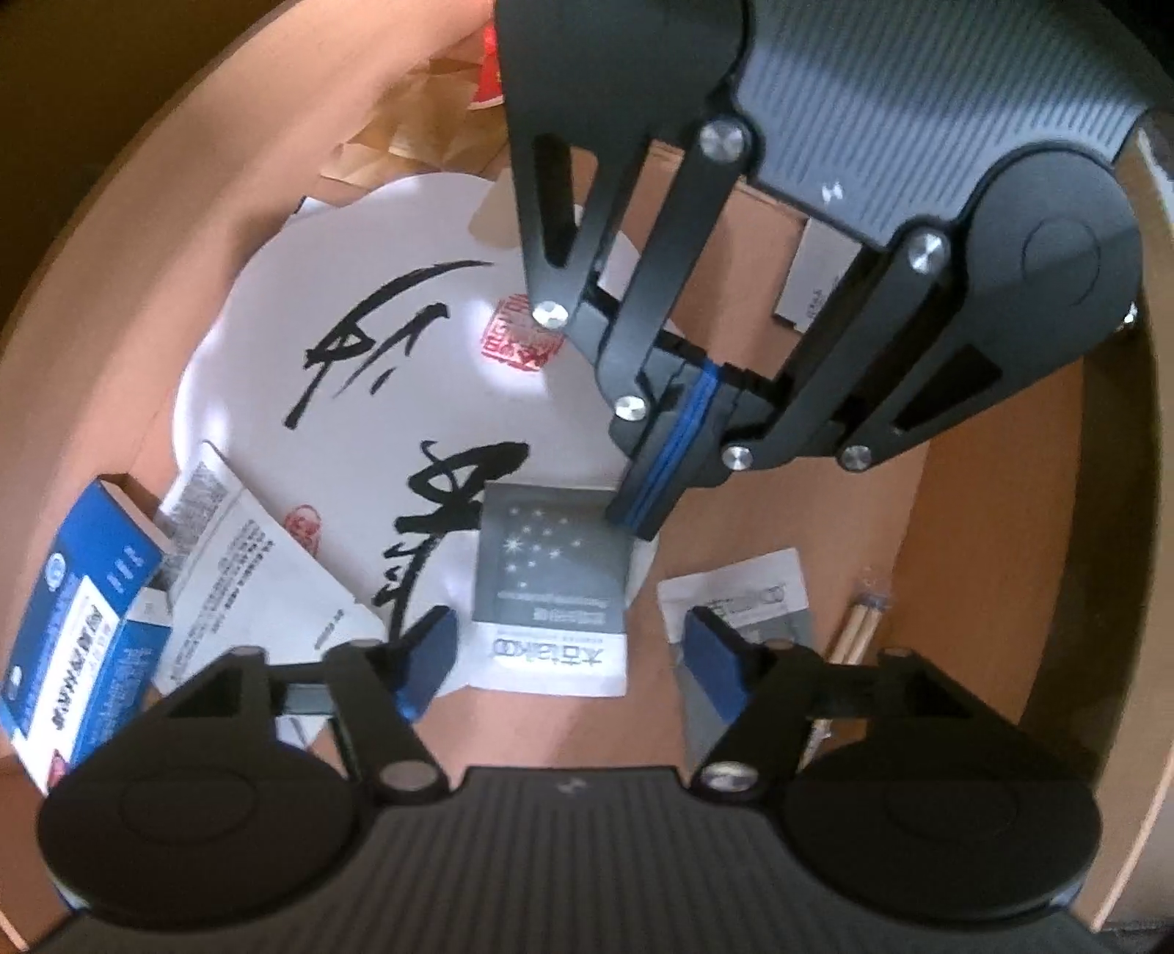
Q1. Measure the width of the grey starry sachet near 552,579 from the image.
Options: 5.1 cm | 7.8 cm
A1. 5.1 cm

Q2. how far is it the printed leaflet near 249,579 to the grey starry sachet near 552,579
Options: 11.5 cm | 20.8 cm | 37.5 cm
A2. 11.5 cm

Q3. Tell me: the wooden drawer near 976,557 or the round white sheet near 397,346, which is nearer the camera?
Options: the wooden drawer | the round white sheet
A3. the wooden drawer

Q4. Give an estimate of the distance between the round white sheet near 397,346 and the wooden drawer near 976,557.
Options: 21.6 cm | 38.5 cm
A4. 21.6 cm

